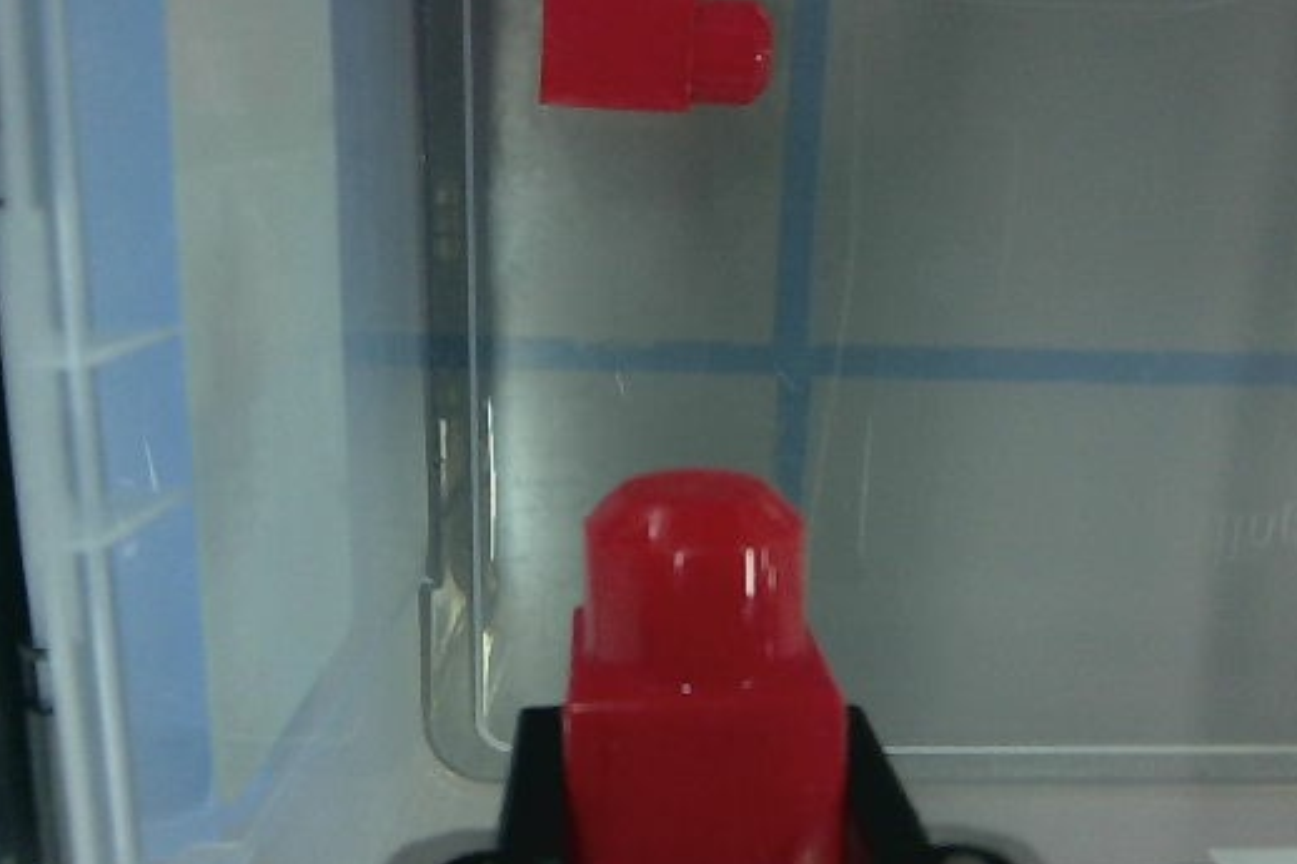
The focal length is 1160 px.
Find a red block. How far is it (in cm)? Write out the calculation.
Pixel: (702, 717)
Edges: (564, 714), (845, 714)
Size in pixels = 845 - 564 = 281 px
Real size ≈ 3.1 cm
Depth = focal length · real size / size in pixels = 1160 · 3.1 / 281 = 12.8 cm
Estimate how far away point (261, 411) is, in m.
0.219
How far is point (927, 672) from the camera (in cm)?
35.4
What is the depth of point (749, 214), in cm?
32.2
